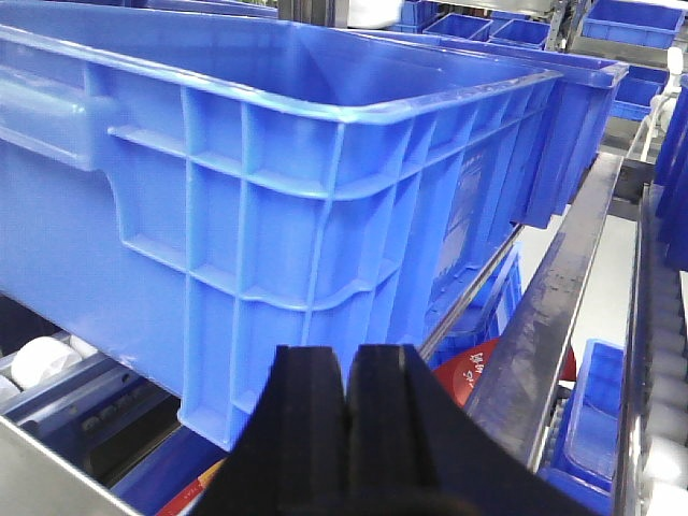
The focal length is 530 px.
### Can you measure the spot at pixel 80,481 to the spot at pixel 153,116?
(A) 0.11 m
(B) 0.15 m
B

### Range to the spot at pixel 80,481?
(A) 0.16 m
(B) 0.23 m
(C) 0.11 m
B

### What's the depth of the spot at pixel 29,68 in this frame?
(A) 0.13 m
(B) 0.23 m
B

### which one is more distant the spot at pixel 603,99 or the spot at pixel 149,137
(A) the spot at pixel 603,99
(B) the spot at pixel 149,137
A

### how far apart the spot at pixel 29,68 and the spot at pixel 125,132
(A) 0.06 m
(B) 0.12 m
A

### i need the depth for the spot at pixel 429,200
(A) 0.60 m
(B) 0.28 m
B

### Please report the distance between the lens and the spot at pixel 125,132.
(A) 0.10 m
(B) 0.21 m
B

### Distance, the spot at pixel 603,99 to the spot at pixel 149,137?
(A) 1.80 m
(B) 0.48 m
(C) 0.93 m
B

